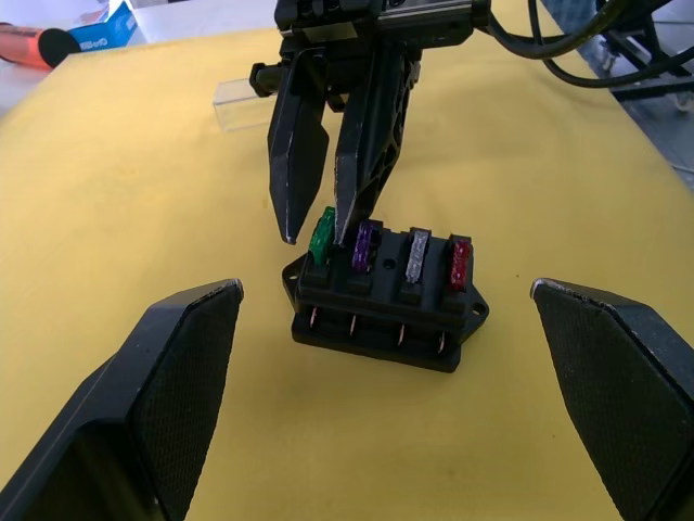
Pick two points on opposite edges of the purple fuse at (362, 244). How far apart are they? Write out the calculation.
True span ~ 1.9 cm
Edge pixels: (359, 271), (365, 221)
Apparent span = sqrt((365 - 359)**2 + (271 - 221)**2) = 50 px
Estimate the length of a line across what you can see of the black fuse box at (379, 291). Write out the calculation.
True span ~ 8.9 cm
Edge pixels: (283, 275), (488, 310)
Apparent span = sqrt((488 - 283)**2 + (310 - 275)**2) = 208 px
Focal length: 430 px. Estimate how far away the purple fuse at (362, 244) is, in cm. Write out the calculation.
Distance = focal length * true span / apparent span = 430 * 1.9 / 50 = 16.3 cm
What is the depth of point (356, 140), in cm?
14.9
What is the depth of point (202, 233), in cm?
23.9
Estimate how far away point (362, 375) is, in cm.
16.5
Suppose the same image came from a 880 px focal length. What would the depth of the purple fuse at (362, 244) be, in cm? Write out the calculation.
Distance = focal length * true span / apparent span = 880 * 1.9 / 50 = 33.4 cm
